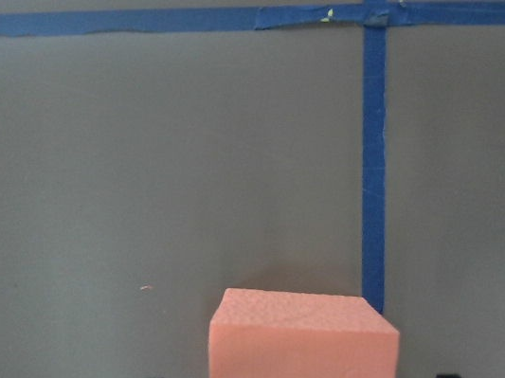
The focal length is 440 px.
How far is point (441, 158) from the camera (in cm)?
18.5
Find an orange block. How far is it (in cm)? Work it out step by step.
Position in the image: (302, 364)
Edge pixels: (209, 371), (394, 377)
Size in pixels = √((394 - 209)² + (377 - 371)²) = 185 px
Physical size ≈ 5.5 cm
Distance = focal length × physical size / size in pixels = 440 × 5.5 / 185 = 13.1 cm
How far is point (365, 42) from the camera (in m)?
0.182
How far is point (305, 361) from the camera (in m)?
0.130
